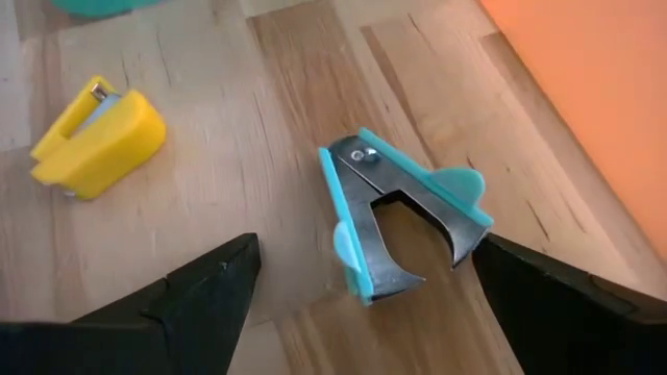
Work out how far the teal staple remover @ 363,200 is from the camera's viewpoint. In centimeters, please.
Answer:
9.9 centimeters.
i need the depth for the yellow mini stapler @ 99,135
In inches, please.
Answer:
Roughly 3.9 inches from the viewpoint.
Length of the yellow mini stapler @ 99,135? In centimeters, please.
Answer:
I make the yellow mini stapler @ 99,135 about 3.6 centimeters.
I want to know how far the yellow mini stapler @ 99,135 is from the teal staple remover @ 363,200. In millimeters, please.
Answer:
I'd say 81 millimeters.
